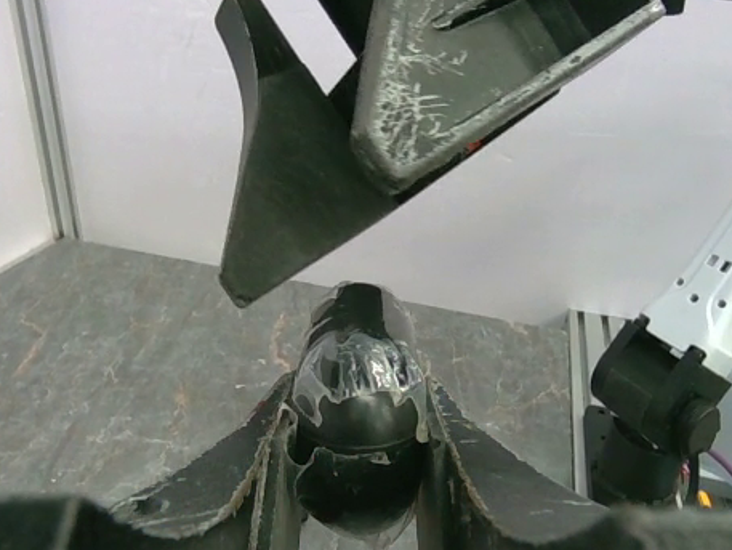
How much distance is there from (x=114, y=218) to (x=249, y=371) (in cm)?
40.5

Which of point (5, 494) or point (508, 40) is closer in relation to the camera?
point (508, 40)

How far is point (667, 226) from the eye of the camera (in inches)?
28.55

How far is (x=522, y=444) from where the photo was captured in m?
0.569

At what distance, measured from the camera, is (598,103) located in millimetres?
688

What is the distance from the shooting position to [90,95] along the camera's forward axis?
0.838 metres

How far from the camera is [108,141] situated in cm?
86.1

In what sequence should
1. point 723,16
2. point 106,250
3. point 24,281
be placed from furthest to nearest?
point 106,250 > point 24,281 > point 723,16

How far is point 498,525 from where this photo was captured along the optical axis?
0.033m

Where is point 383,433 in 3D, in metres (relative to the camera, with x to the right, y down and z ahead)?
(0.003, 0.027, 0.107)

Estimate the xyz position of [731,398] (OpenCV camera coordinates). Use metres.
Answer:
(0.391, 0.132, 0.658)

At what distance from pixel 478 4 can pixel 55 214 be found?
91.3cm

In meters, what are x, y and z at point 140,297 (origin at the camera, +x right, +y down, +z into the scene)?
(-0.274, 0.028, 0.762)

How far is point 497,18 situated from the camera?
140 mm

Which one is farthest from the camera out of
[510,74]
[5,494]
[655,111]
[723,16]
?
[655,111]

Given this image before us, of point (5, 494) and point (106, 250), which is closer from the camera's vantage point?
point (5, 494)

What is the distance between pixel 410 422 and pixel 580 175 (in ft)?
2.224

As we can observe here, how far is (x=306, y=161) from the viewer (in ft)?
0.721

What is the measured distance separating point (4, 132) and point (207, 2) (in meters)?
0.314

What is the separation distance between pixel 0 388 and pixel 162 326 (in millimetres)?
173

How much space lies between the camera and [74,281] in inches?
30.88

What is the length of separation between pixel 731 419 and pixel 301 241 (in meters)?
0.591
